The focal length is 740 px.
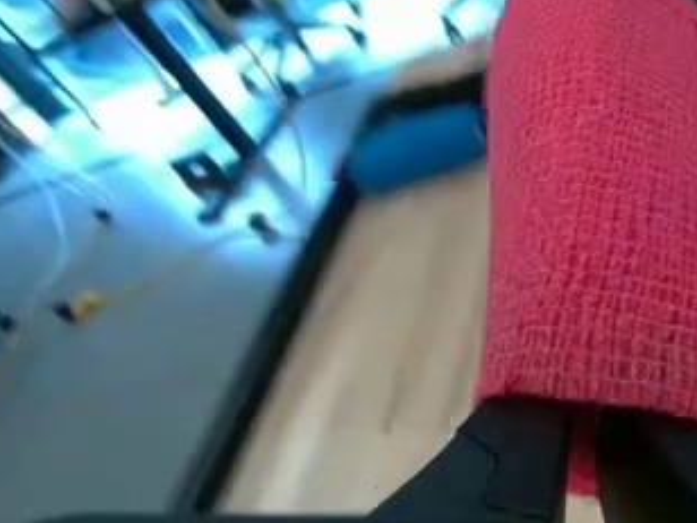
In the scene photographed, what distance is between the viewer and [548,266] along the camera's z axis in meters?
0.095

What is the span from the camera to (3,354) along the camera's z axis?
3253 mm

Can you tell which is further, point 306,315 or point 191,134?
point 191,134

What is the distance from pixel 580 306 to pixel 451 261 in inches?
15.71

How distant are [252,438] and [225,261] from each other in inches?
91.82

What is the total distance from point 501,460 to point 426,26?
336.5cm

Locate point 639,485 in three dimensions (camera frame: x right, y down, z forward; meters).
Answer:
(0.029, 0.023, 0.070)

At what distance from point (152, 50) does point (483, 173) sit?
274.2 cm

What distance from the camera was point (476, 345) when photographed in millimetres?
418

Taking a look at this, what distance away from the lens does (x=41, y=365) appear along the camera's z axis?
2.990 meters

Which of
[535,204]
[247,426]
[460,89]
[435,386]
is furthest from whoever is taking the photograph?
[460,89]

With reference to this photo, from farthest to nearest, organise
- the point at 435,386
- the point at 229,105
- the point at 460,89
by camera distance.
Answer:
the point at 229,105 > the point at 460,89 > the point at 435,386

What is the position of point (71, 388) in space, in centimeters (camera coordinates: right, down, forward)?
(-92.4, 43.2, 272.3)

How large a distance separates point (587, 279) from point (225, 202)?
3129 millimetres

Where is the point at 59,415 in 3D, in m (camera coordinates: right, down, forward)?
(-0.931, 0.508, 2.640)

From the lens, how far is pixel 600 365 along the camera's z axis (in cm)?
8.3

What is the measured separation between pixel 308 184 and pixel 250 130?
75.4cm

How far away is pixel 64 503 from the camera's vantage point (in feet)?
7.377

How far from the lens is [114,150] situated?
4419 millimetres

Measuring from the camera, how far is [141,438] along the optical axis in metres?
2.261

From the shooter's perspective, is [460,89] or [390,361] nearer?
[390,361]

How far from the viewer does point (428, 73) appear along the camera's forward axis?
27.52 inches

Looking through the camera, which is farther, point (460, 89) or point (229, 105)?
point (229, 105)
